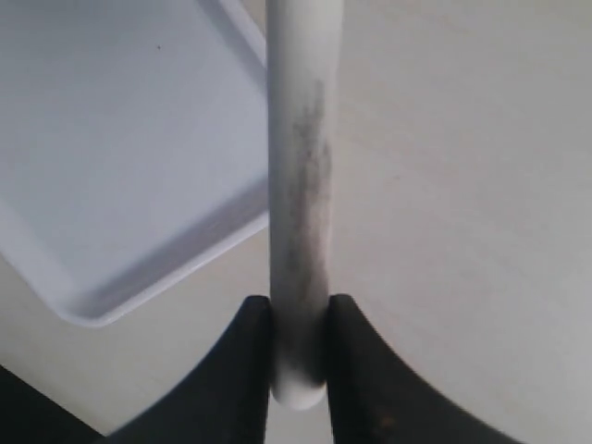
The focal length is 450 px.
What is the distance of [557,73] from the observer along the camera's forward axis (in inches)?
6.92

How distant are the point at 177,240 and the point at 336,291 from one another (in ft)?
0.28

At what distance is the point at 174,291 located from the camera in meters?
0.25

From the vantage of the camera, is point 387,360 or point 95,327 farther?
point 95,327

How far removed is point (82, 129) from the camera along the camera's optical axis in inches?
9.04

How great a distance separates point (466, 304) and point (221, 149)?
0.14 metres

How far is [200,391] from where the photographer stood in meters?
0.07

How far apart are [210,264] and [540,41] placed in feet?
0.58

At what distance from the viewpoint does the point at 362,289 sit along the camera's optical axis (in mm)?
225

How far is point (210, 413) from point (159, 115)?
0.571 ft

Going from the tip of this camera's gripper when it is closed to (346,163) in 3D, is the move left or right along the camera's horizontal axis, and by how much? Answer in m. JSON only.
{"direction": "right", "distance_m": 0.022}

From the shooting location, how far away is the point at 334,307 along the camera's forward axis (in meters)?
0.11

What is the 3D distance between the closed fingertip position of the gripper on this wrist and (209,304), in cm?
13.9

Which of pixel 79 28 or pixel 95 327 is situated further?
pixel 95 327

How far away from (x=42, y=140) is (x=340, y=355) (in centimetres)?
21.2

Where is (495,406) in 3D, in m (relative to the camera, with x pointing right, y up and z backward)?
(0.101, -0.102, -0.231)

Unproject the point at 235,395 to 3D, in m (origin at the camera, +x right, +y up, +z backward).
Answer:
(-0.009, -0.030, -0.073)

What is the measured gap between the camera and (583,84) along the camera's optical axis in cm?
17.5

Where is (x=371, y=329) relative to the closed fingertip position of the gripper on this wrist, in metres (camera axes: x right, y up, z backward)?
(0.015, 0.007, 0.023)

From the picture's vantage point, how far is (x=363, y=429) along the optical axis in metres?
0.07

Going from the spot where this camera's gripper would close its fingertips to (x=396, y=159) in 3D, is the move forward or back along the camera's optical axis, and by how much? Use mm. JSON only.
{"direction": "forward", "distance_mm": 80}

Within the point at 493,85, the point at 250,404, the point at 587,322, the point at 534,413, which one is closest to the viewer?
the point at 250,404

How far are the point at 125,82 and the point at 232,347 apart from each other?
16.6 cm

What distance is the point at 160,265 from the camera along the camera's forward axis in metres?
0.24

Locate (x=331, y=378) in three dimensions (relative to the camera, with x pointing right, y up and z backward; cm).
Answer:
(0.8, -3.9, -10.2)

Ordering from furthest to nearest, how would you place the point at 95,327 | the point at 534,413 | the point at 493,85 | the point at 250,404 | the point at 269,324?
the point at 95,327, the point at 534,413, the point at 493,85, the point at 269,324, the point at 250,404

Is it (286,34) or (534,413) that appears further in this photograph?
(534,413)
